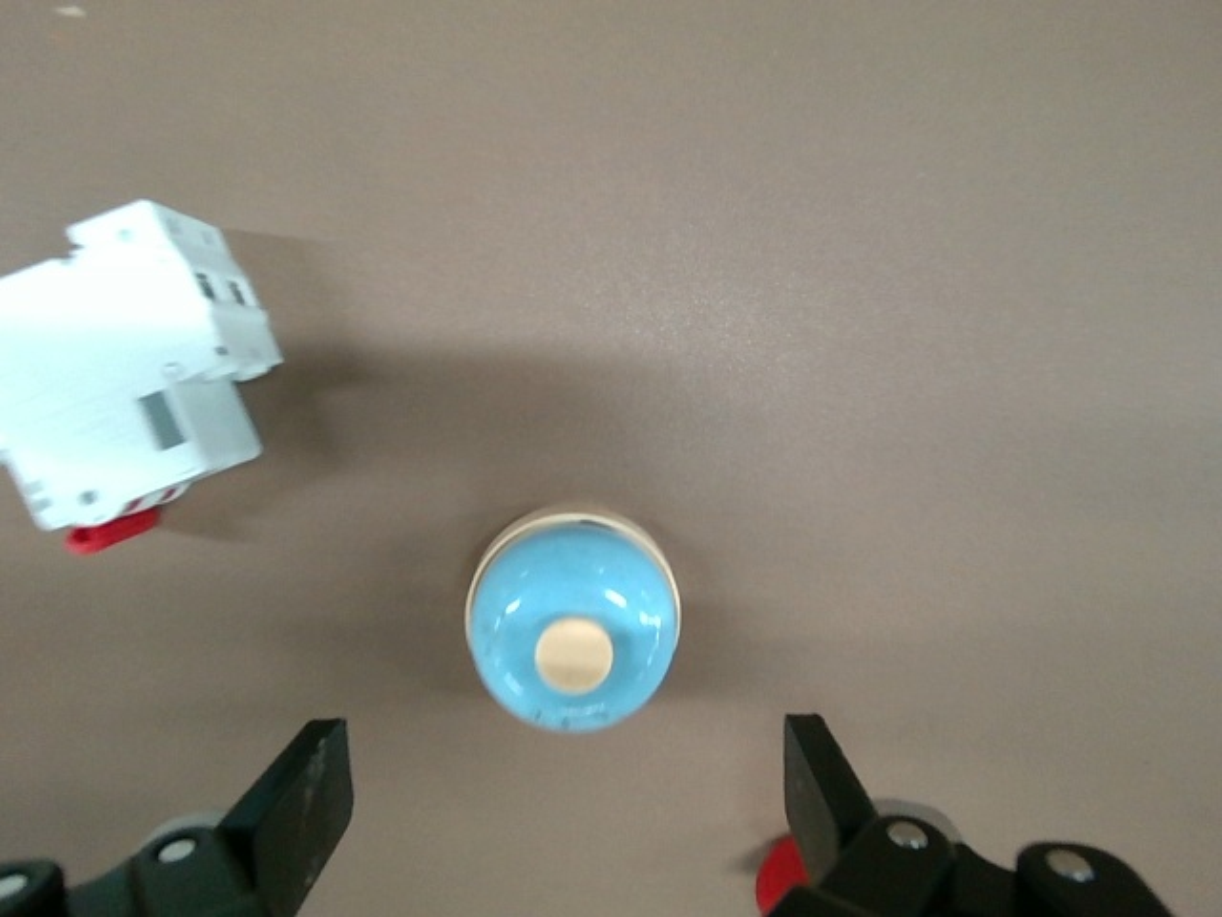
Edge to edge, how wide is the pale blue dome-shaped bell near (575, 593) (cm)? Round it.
That'd be about 6 cm.
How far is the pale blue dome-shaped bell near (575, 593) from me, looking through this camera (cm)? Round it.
19 cm, roughly.
